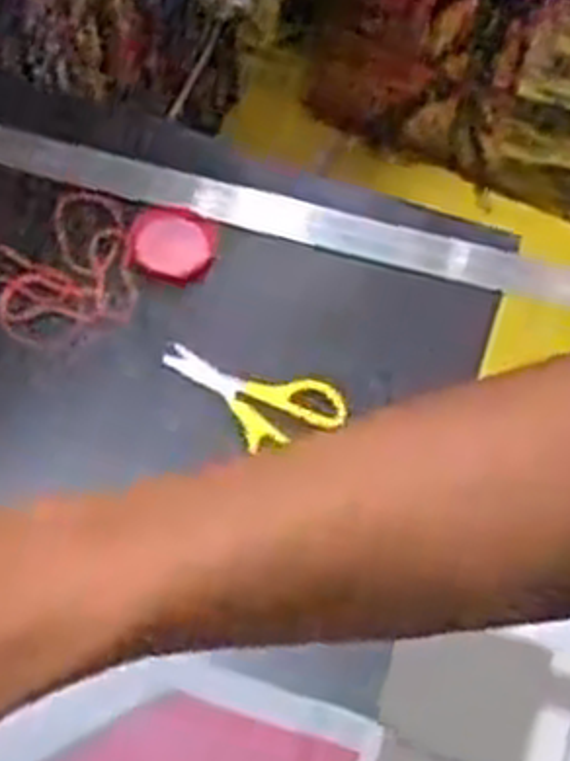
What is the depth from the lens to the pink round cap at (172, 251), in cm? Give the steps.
Opposite edges: (127, 246), (217, 246)
True size across the line of sight ≈ 5.8 cm
Apparent size = 217 - 127 = 90 px
Focal length ≈ 1490 px
Depth = focal length · true size / apparent size = 1490 · 5.8 / 90 = 96.0 cm
